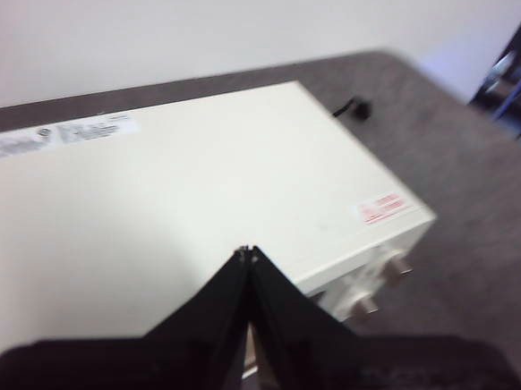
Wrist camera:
1. What's the depth to the cream-white Toshiba toaster oven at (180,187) in mm? Number only.
311
2. Does the end effector need a leftward or rightward shift to align with the cream-white Toshiba toaster oven?
left
